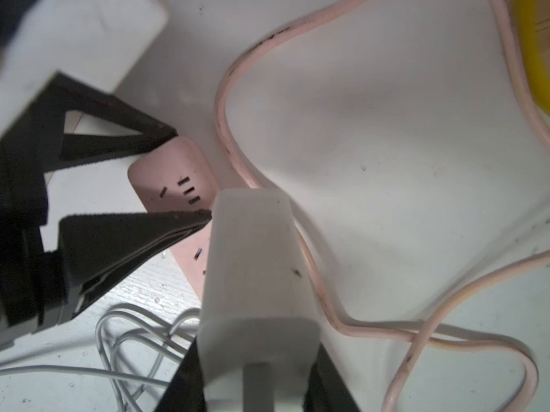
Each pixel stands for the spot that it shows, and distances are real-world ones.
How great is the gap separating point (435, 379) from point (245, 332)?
24.5 centimetres

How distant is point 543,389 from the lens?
0.254 meters

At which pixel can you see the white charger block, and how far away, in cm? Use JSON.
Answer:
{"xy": [252, 270], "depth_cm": 7.7}

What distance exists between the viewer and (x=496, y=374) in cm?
24.6

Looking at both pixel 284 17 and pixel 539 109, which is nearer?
pixel 284 17

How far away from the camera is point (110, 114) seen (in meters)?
0.127

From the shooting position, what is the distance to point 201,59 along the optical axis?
168 millimetres

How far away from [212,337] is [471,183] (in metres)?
0.217

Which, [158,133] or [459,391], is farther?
[459,391]

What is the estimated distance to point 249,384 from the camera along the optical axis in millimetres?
70

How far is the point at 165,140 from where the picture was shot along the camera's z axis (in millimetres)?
158

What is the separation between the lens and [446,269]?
22.1 centimetres

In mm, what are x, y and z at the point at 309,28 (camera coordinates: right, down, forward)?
(22, -109, 174)

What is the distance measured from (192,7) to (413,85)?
155 mm

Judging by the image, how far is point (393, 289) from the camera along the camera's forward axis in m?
0.219

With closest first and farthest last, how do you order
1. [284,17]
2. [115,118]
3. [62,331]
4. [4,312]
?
[4,312] → [115,118] → [284,17] → [62,331]

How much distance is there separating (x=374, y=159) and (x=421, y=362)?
0.161m

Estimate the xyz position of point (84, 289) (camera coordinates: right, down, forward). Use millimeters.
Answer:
(-71, 29, 95)
